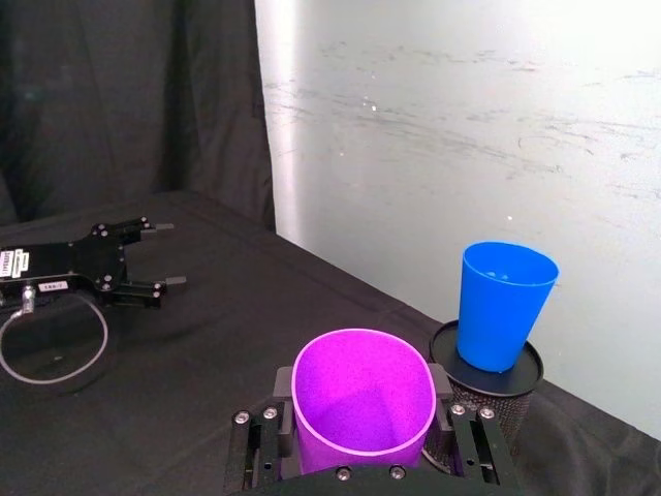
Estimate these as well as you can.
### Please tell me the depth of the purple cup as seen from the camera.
Roughly 0.170 m

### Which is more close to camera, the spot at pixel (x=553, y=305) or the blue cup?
The blue cup

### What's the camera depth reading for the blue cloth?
No blue cloth in this image

